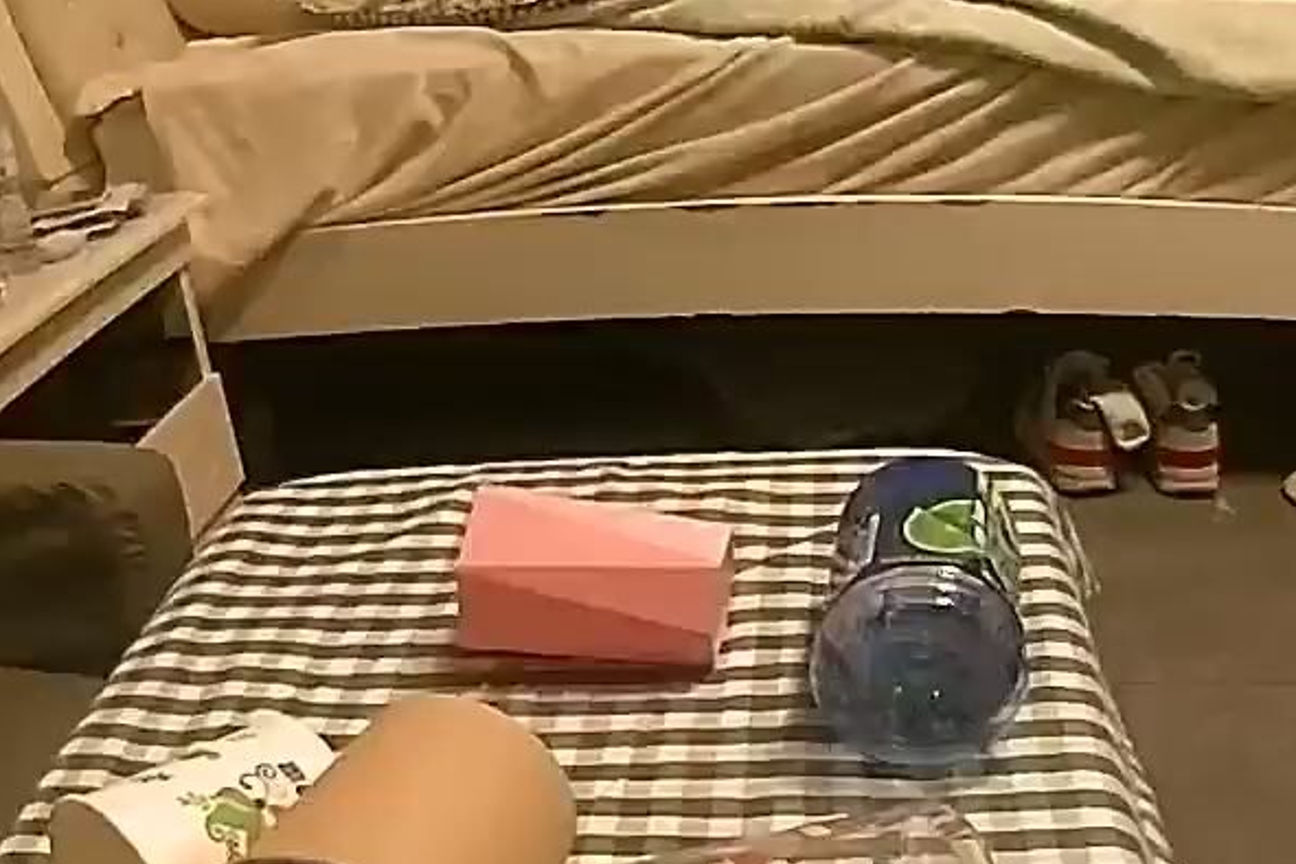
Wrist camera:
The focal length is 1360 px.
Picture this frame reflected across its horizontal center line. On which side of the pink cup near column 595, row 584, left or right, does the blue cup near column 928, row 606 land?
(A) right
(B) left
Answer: A
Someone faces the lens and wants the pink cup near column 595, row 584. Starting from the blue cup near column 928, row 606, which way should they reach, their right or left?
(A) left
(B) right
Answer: B
